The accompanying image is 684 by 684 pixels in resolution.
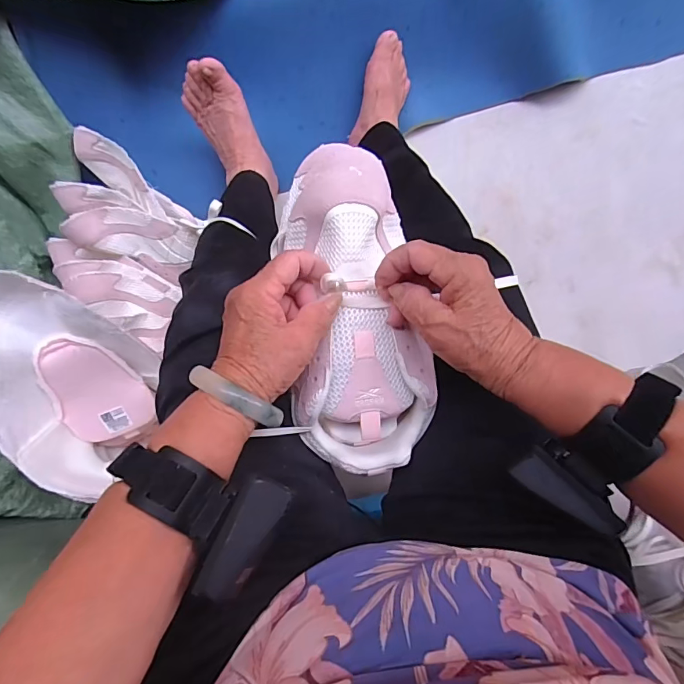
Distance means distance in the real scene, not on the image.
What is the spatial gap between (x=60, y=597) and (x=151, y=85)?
731 mm

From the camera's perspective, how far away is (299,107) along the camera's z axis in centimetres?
72.0

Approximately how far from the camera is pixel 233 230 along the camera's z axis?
0.501m

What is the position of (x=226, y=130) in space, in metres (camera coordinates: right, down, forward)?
(-0.156, -0.287, 0.614)

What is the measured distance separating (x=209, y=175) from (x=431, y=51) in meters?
0.409

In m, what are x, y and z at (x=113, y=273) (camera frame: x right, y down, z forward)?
(-0.286, -0.086, 0.567)

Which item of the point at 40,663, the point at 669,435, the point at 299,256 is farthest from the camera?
the point at 299,256

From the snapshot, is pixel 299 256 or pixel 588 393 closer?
pixel 588 393

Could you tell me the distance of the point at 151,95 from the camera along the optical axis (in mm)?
706

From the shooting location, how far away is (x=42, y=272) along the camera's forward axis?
57.1 cm

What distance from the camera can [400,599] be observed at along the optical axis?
26.7cm

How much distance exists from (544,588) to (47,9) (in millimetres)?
821

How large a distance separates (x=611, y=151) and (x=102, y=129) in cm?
79.7

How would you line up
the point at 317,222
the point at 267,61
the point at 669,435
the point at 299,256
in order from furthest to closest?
the point at 267,61, the point at 317,222, the point at 299,256, the point at 669,435

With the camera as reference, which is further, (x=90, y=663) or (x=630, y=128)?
(x=630, y=128)

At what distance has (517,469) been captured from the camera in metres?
0.289

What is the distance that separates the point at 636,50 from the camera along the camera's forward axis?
73.2 centimetres

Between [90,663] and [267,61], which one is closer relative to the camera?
[90,663]

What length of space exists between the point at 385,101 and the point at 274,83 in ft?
0.614

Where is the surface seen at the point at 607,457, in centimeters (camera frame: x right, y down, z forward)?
(15.3, 6.7, 26.2)

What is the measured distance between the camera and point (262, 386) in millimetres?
281

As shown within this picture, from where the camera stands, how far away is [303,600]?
29.0 centimetres

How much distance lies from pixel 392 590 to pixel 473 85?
718 millimetres
